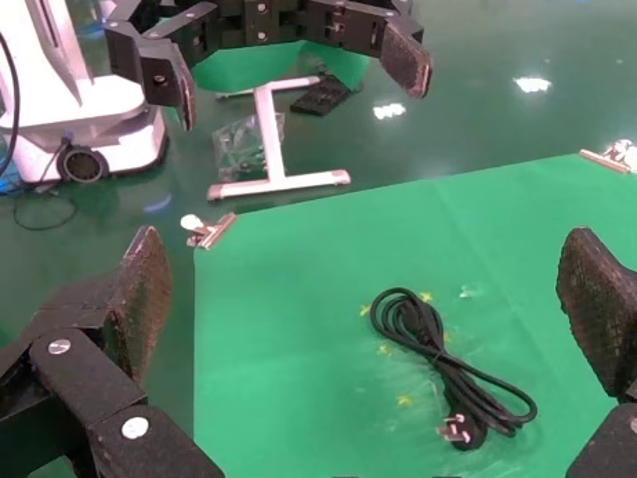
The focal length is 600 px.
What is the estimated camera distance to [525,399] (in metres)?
0.513

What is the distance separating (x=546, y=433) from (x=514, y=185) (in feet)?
1.253

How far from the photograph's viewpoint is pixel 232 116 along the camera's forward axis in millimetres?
2805

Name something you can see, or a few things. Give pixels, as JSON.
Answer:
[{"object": "data cable", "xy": [451, 361]}]

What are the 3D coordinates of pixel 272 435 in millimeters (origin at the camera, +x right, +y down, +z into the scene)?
(-39, 170, 531)

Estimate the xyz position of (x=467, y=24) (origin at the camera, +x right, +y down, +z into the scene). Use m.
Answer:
(0.774, -1.114, 3.060)

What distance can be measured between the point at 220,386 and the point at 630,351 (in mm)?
505

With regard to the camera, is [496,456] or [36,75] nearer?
[496,456]

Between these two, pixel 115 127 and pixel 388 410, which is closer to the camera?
pixel 388 410

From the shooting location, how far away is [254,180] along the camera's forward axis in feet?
7.437

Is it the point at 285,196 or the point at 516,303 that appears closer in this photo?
the point at 516,303

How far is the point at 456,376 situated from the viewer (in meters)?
0.532

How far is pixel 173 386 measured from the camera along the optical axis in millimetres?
1564

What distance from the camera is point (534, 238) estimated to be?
0.709 m

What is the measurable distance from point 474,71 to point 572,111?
1.689 feet

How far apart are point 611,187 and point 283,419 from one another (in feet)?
1.710

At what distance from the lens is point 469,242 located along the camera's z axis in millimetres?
718

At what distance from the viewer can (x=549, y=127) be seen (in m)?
2.218
